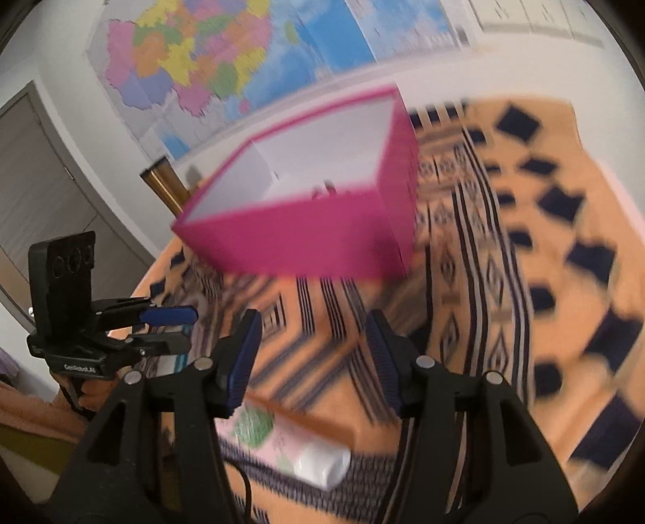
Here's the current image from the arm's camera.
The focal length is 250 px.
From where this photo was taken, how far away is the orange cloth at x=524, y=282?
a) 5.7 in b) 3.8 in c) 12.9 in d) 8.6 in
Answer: a)
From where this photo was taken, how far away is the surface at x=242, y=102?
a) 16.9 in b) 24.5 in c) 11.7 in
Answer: a)
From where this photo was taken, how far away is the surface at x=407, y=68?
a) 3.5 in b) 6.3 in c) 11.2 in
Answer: c)
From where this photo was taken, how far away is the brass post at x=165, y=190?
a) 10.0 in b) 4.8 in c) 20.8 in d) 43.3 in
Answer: c)
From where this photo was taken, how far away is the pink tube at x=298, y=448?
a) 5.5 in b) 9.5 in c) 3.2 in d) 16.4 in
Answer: a)
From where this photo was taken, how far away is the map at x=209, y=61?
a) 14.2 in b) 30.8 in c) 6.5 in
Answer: a)
